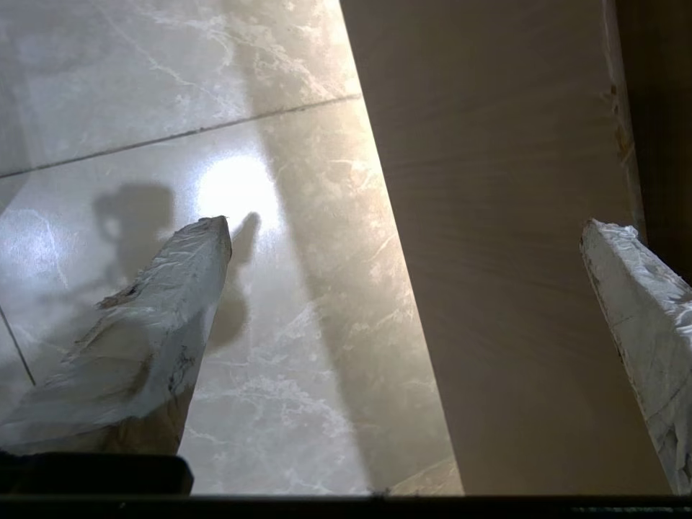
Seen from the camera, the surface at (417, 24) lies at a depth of 0.301m.
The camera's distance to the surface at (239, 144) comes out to 0.597m.
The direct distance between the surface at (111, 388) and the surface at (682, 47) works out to 0.198m.
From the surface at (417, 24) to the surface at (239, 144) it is 0.347m.
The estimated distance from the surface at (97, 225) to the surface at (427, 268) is 0.397m.
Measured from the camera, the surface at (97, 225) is 0.562m away.
